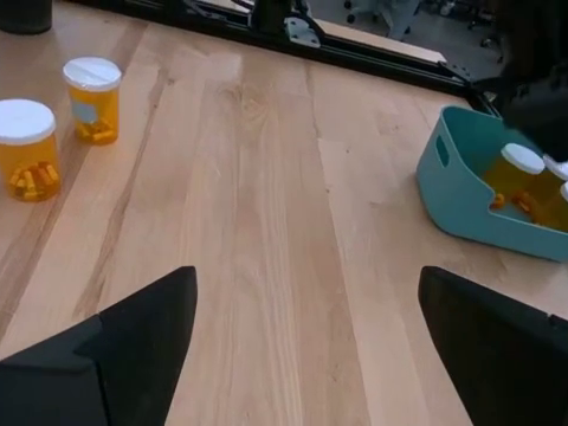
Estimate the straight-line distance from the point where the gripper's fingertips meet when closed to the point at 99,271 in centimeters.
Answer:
21.4

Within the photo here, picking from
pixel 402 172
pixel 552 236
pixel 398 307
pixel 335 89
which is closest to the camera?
pixel 398 307

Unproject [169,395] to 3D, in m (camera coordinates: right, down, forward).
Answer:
(-0.026, 0.042, 0.086)

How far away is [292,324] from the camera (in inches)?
11.25

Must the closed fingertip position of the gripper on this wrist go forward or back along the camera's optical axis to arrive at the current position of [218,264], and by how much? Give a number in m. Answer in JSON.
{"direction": "forward", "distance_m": 0.193}

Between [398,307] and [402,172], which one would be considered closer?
[398,307]

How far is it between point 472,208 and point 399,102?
0.28 metres

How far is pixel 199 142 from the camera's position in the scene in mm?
396

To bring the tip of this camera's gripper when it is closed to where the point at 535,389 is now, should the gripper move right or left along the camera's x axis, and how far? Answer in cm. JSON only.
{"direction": "right", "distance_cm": 3.7}

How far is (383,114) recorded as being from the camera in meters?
0.55

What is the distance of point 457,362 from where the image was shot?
3.53 inches

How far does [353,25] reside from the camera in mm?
3266

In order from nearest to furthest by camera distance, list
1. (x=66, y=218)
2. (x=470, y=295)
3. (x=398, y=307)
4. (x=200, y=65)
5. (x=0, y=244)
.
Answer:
(x=470, y=295)
(x=0, y=244)
(x=66, y=218)
(x=398, y=307)
(x=200, y=65)

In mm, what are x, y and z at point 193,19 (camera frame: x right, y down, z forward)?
(-133, -283, 555)

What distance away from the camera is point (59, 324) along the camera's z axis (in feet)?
0.78

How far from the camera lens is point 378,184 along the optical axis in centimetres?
43.5

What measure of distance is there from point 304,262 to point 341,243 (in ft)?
0.15

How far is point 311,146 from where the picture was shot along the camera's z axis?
449 mm

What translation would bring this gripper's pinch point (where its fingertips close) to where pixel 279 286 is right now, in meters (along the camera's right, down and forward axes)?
(-0.010, 0.040, 0.196)

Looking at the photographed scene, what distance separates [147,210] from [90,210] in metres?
0.04

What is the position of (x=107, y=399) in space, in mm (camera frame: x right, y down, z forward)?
(-28, 30, 60)

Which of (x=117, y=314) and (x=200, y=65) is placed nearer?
(x=117, y=314)

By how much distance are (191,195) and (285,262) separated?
10.4 cm

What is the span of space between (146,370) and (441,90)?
704mm

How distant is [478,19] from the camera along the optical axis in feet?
13.83

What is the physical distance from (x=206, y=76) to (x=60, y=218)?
0.28 meters

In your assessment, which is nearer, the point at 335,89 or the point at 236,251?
the point at 236,251
